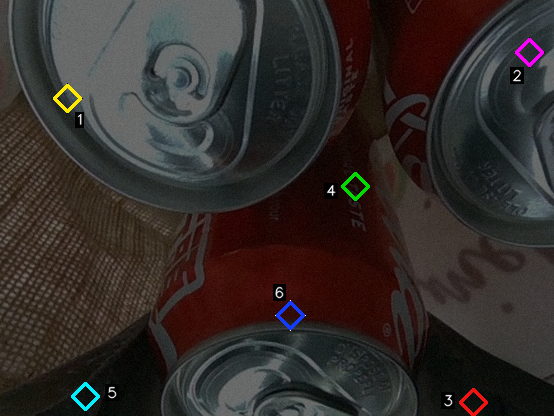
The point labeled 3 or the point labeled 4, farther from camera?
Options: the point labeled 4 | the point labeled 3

the point labeled 4

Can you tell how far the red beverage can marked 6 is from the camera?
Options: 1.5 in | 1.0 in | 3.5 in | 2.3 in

3.5 in

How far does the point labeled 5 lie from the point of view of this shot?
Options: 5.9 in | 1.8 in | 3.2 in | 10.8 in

3.2 in

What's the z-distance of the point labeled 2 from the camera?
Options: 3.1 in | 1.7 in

3.1 in

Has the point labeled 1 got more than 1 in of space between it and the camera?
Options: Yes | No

Yes

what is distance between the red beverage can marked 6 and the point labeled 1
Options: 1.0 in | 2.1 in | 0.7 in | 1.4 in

2.1 in

